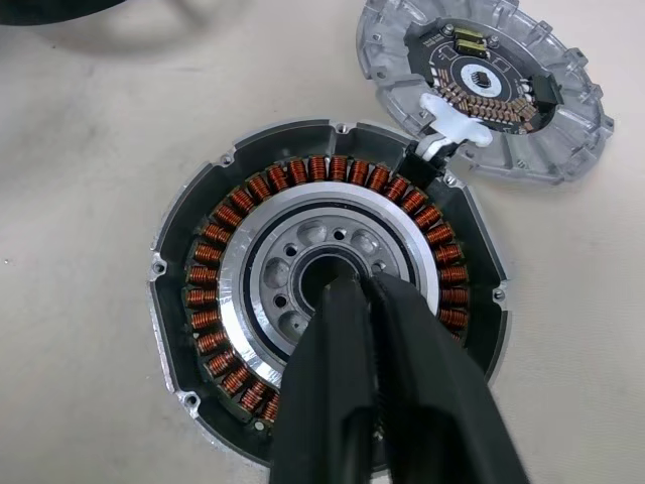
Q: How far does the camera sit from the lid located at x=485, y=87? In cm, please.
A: 14.0 cm
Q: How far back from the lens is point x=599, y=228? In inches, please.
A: 5.6 in
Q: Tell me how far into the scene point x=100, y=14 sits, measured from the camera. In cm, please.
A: 15.2 cm
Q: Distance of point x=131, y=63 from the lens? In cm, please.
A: 14.8 cm
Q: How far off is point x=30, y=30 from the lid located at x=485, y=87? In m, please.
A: 0.172 m
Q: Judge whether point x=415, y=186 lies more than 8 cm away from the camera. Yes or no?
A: yes
